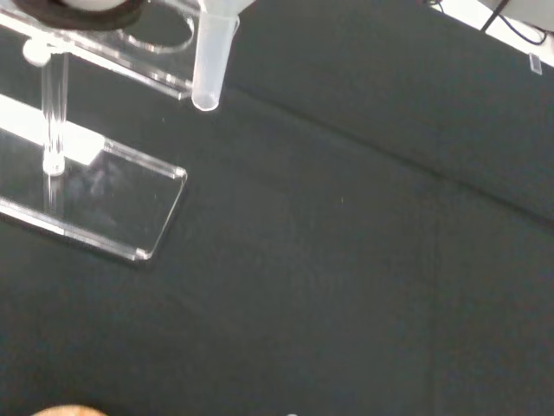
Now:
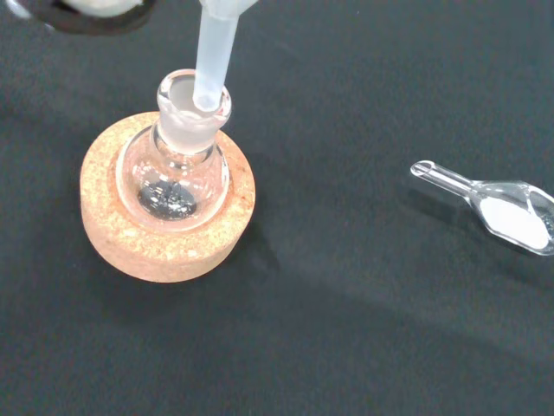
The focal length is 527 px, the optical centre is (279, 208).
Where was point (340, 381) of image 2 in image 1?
out of view
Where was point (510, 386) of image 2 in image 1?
out of view
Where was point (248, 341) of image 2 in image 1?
out of view
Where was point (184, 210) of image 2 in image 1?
out of view
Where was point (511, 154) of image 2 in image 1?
[379, 393]
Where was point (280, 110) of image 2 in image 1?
[175, 371]
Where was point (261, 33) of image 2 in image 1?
[169, 293]
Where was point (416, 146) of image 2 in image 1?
[294, 394]
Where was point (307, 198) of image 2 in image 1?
out of view
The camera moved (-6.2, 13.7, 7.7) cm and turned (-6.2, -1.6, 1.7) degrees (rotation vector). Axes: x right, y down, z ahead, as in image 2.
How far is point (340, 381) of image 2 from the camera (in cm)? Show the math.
In image 1: out of view, so can't triangulate
Estimated depth ≈ 25.6 cm
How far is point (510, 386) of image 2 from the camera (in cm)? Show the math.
In image 1: out of view, so can't triangulate
Estimated depth ≈ 28.4 cm
